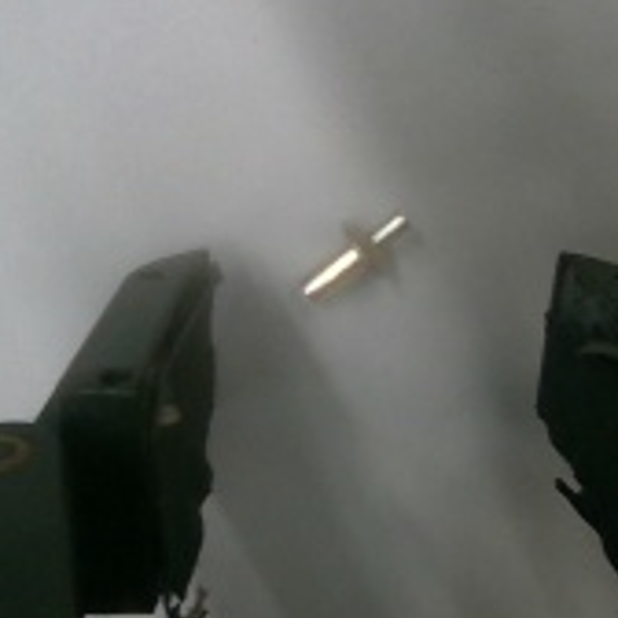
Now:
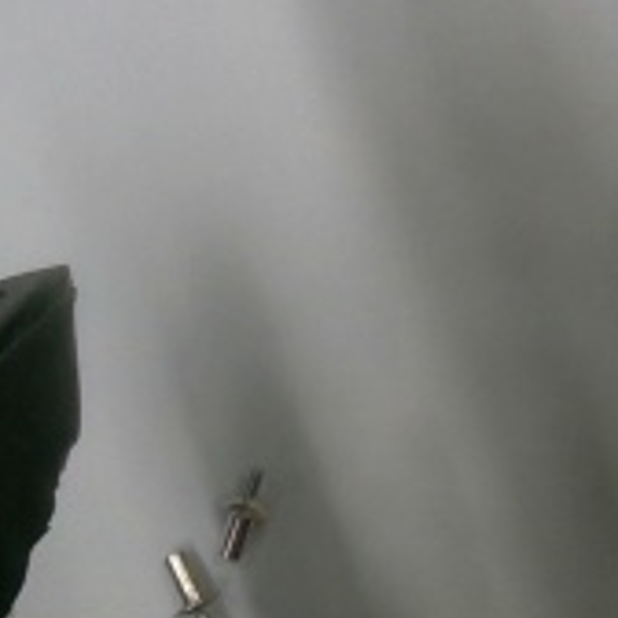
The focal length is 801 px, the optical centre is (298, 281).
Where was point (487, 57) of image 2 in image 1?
out of view
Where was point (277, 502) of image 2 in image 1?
hidden
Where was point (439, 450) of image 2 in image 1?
[377, 268]
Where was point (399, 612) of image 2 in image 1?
[342, 484]
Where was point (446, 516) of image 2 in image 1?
[395, 354]
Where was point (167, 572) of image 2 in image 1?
hidden
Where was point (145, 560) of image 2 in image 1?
hidden
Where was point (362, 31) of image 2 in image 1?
out of view
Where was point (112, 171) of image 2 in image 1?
out of view
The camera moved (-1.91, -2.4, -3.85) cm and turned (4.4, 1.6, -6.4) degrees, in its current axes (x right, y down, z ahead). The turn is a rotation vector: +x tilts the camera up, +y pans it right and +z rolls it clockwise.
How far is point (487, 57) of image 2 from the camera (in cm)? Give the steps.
Same point in image 1: out of view, so can't triangulate
Depth ≈ 16.2 cm
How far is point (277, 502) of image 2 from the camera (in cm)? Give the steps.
Same point in image 1: hidden, so can't triangulate
Depth ≈ 14.8 cm
